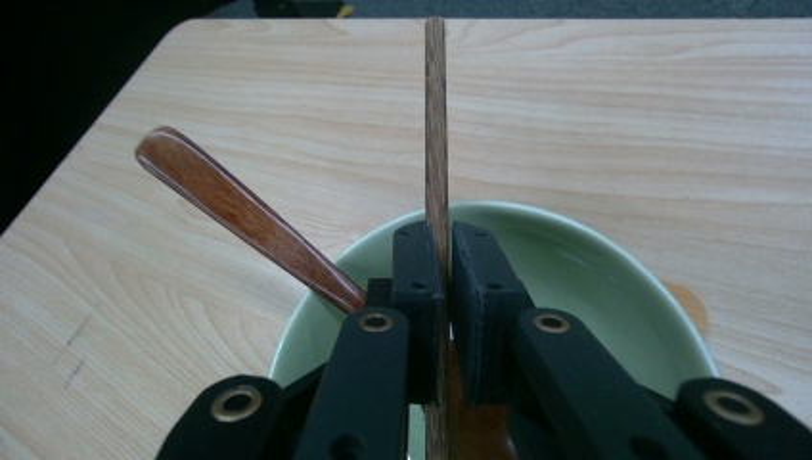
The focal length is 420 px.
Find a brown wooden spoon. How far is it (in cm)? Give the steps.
Location: (173, 158)
Edge pixels: (242, 237), (265, 204)
Size in pixels = √((265 - 242)² + (237 - 204)²) = 40 px
True size ≈ 1.3 cm
Depth = focal length · true size / size in pixels = 420 · 1.3 / 40 = 13.7 cm
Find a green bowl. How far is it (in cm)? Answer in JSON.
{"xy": [583, 275], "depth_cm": 12.9}
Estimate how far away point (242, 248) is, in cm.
24.8
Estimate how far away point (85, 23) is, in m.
1.077
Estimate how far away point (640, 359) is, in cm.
12.1
